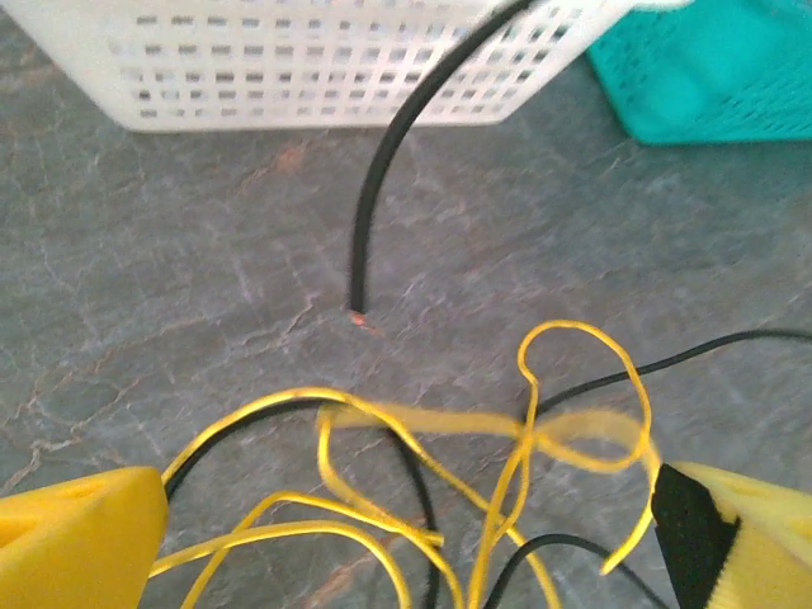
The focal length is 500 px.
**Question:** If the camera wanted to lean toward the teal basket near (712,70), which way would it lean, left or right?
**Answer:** right

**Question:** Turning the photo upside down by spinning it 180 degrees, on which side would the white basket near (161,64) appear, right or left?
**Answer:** right

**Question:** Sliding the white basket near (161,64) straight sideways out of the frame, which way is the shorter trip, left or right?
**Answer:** left

